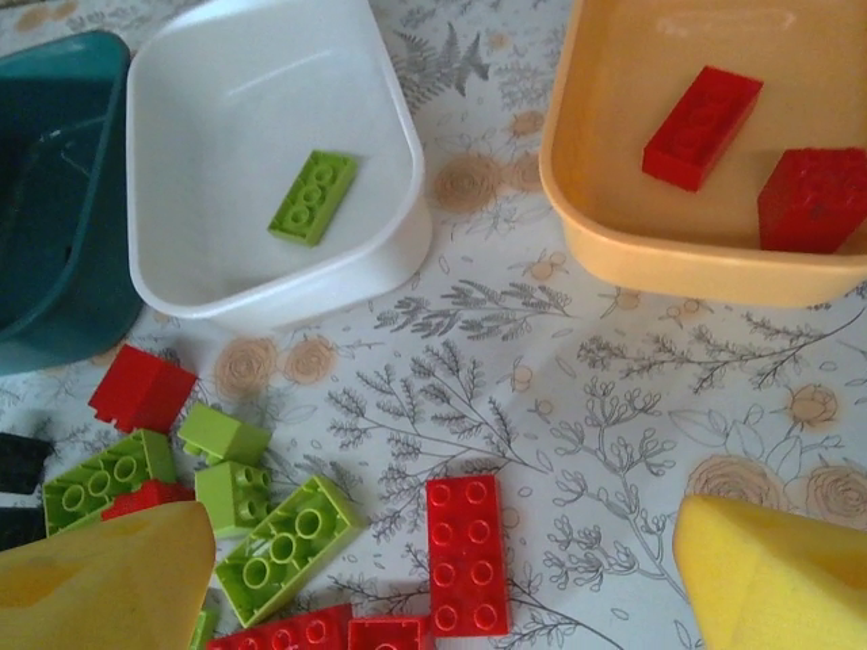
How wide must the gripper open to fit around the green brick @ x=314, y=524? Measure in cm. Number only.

4

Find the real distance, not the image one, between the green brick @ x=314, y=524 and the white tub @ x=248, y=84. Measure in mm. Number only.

326

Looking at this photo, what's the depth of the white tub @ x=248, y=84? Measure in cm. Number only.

40

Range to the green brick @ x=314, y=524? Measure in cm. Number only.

25

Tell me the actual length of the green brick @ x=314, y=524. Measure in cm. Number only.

7

